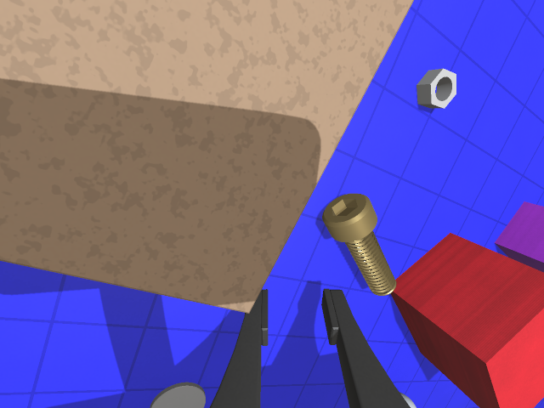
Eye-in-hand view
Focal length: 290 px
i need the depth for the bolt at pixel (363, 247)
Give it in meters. ~0.109 m
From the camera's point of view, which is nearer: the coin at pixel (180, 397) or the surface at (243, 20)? The surface at (243, 20)
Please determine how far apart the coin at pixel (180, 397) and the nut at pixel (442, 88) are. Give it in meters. ~0.161 m
